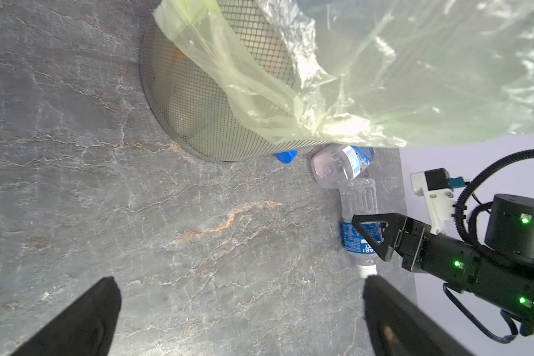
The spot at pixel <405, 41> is 24.5 centimetres above the floor.
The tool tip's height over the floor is 18.6 centimetres.
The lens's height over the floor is 27.0 centimetres.
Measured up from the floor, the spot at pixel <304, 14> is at 22.4 centimetres.
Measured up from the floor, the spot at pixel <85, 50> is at 0.0 centimetres.
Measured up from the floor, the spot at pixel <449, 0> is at 26.0 centimetres.
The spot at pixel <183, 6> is 15.2 centimetres above the floor.
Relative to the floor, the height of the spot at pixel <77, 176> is 0.0 centimetres.
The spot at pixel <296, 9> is 22.3 centimetres above the floor.
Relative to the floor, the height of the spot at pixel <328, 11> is 23.1 centimetres.
